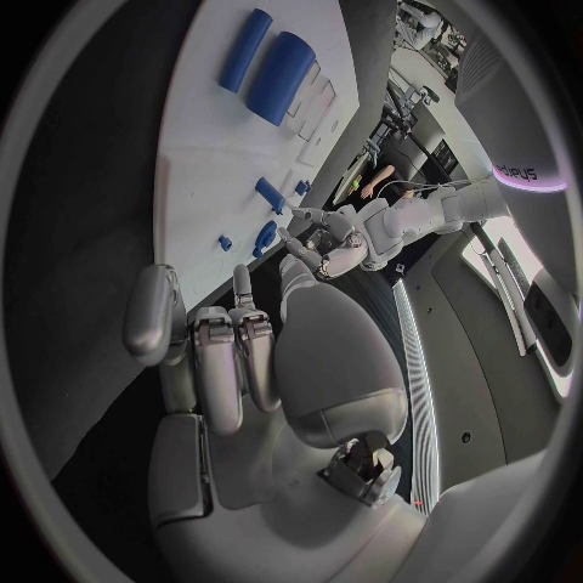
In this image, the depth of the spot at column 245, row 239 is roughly 289 millimeters.
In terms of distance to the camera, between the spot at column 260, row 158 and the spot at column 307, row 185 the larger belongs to the spot at column 307, row 185.
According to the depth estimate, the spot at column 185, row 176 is 97 millimeters from the camera.
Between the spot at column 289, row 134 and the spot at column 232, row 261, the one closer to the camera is the spot at column 289, row 134.
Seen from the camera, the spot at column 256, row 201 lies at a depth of 213 millimeters.
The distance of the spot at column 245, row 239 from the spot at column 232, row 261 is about 43 millimeters.
